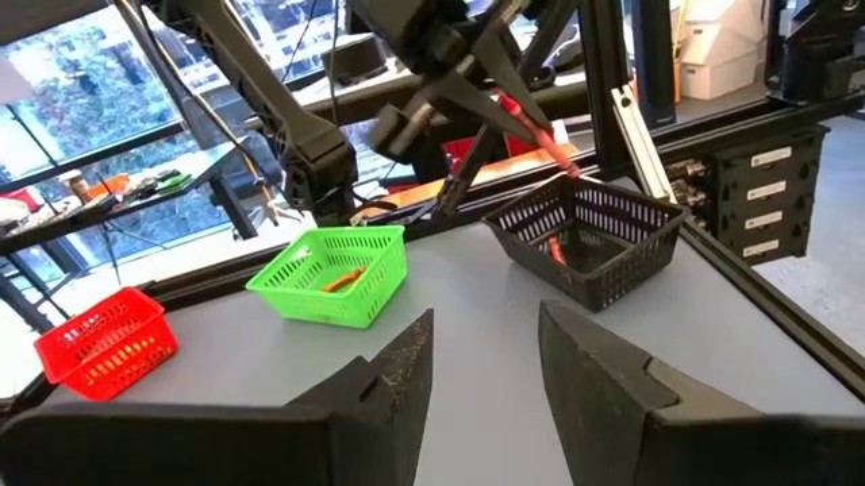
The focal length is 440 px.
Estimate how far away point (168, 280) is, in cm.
65.5
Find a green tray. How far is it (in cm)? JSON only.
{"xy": [331, 250], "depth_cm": 53.8}
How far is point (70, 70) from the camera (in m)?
2.810
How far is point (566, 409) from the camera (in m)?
0.084
